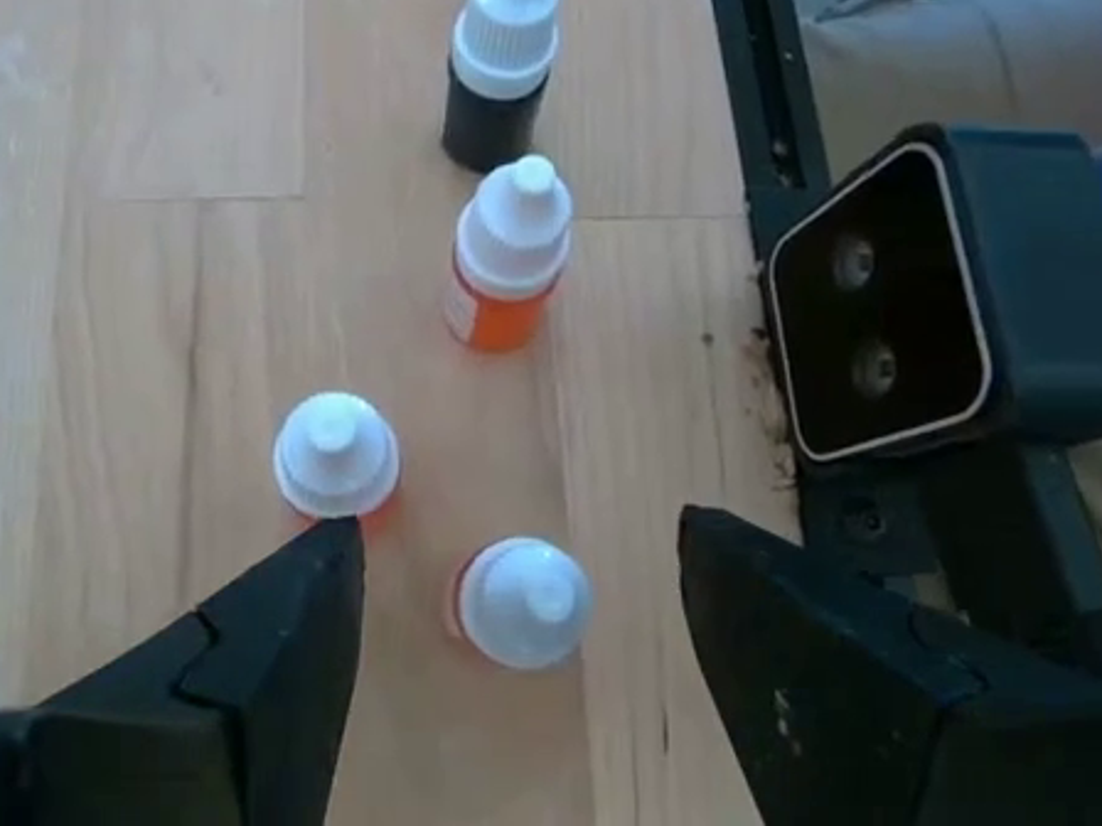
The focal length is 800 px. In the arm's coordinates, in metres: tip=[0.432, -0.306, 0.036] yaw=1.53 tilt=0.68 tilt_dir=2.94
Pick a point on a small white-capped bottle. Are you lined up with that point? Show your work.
Small white-capped bottle: at (520, 588)
Where the gripper would land if it went straight down: (473, 560)
Offset right in the image ~ -0.001 m
Offset up in the image ~ -0.008 m
Image right, in the arm's axes = (cos(yaw), sin(yaw)) = (cos(1.53), sin(1.53)) = (0.041, 0.999)
Image up, in the arm's axes = (-sin(yaw), cos(yaw)) = (-0.999, 0.041)
Move = offset right * image right + offset up * image up = -0.001 * (0.041, 0.999) + (-0.008) * (-0.999, 0.041) = (0.008, -0.001) m
Goal = tip + move = (0.432, -0.306) + (0.008, -0.001) = (0.440, -0.307) m
Distance to move = sqrt(0.008**2 + (-0.001)**2) = 0.008 m
Lined up (within 0.02 m)? 0.008 < 0.02, so yes
